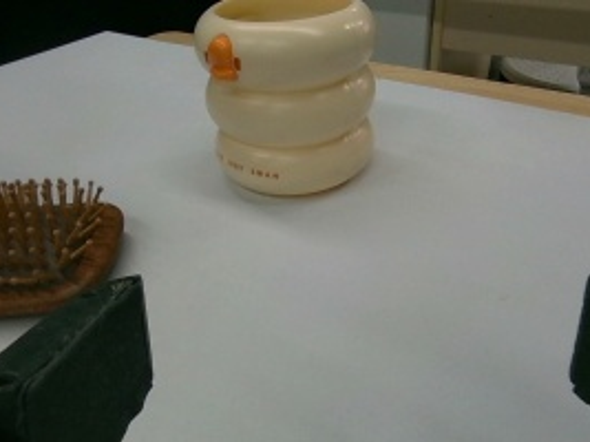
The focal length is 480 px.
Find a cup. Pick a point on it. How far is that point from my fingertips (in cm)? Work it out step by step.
Where the fingertips would meet: at (357, 301), depth ≈ 11.2 cm
Cup: at (283, 49), depth ≈ 23.9 cm
Ahead = object depth - fingertip depth = 23.9 - 11.2 = 12.7 cm
Right of the fingertips ≈ -2.6 cm
Down from the fingertips ≈ -11.6 cm
Straight-line distance = sqrt(ahead^2 + right^2 + down^2) = sqrt(12.7^2 + (-2.6)^2 + (-11.6)^2) = 17.4 cm
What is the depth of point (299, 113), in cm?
26.1
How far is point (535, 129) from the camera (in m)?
0.351
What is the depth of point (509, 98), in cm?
44.1
